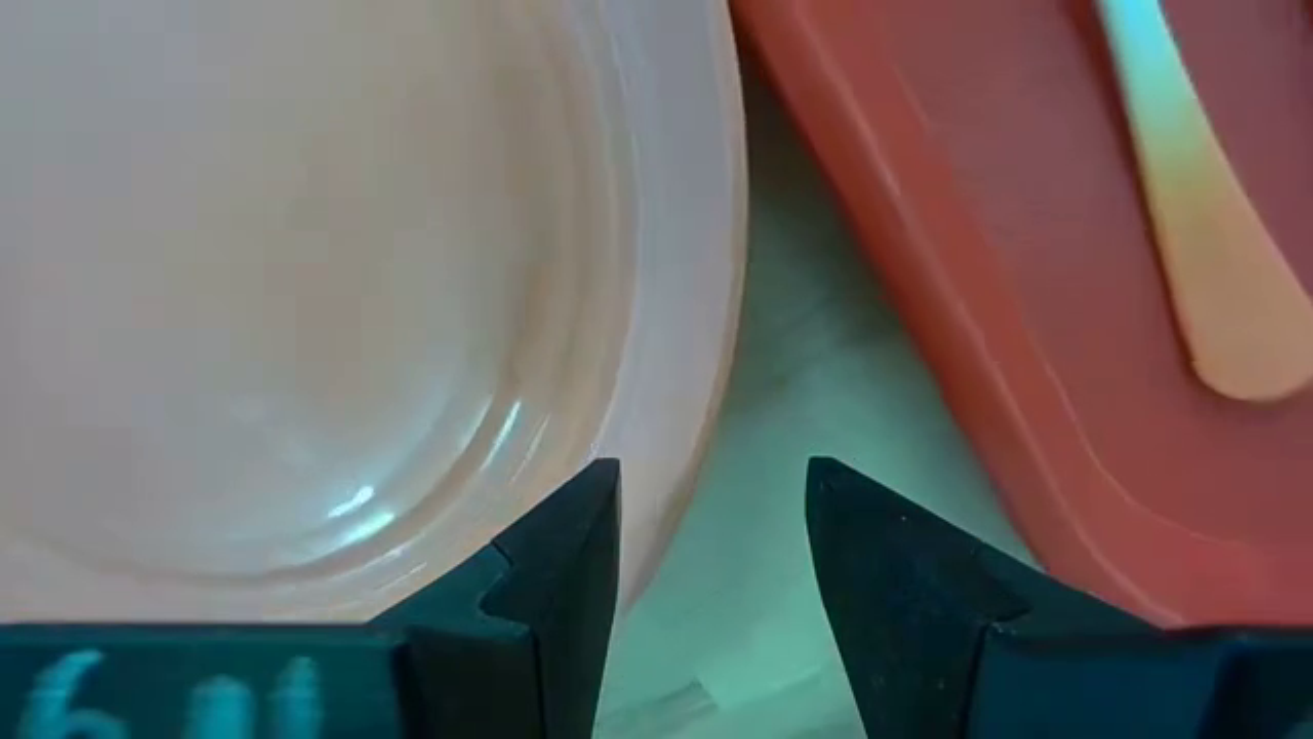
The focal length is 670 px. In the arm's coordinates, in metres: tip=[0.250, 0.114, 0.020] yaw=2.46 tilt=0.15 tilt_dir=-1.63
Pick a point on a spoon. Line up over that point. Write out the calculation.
Spoon: at (1242, 306)
Spot straight below the gripper: (722, 429)
Gap right in the image: about 0.097 m
Gap up in the image: about 0.027 m
Image right, in the arm's axes = (cos(yaw), sin(yaw)) = (cos(2.46), sin(2.46)) = (-0.777, 0.630)
Image up, in the arm's axes = (-sin(yaw), cos(yaw)) = (-0.630, -0.777)
Move = gap right * image right + gap up * image up = 0.097 * (-0.777, 0.630) + 0.027 * (-0.630, -0.777) = (-0.092, 0.040) m
Target = tip + move = (0.250, 0.114) + (-0.092, 0.040) = (0.158, 0.154) m
Distance to move = sqrt((-0.092)^2 + 0.040^2) = 0.100 m
Lined up before moving (within 0.02 m)? 0.100 >= 0.02, so no
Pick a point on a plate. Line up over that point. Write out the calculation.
Plate: at (372, 216)
Spot straight below the gripper: (722, 429)
Gap right in the image: about -0.072 m
Gap up in the image: about 0.044 m
Image right, in the arm's axes = (cos(yaw), sin(yaw)) = (cos(2.46), sin(2.46)) = (-0.777, 0.630)
Image up, in the arm's axes = (-sin(yaw), cos(yaw)) = (-0.630, -0.777)
Move = gap right * image right + gap up * image up = -0.072 * (-0.777, 0.630) + 0.044 * (-0.630, -0.777) = (0.028, -0.080) m
Target = tip + move = (0.250, 0.114) + (0.028, -0.080) = (0.278, 0.034) m
Distance to move = sqrt(0.028^2 + (-0.080)^2) = 0.085 m
Lined up before moving (within 0.02 m)? 0.085 >= 0.02, so no
